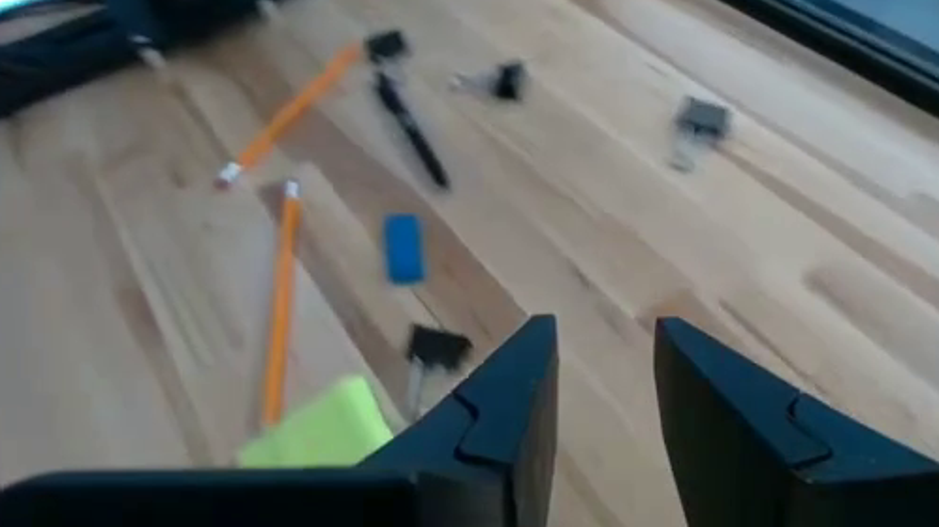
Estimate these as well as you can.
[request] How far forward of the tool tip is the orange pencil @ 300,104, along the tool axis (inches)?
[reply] Moving straight along its axis, the tool tip reaches the level of the orange pencil @ 300,104 after 15.5in.
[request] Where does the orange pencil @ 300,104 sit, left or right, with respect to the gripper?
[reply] In the photo, the orange pencil @ 300,104 is found to the left of the gripper.
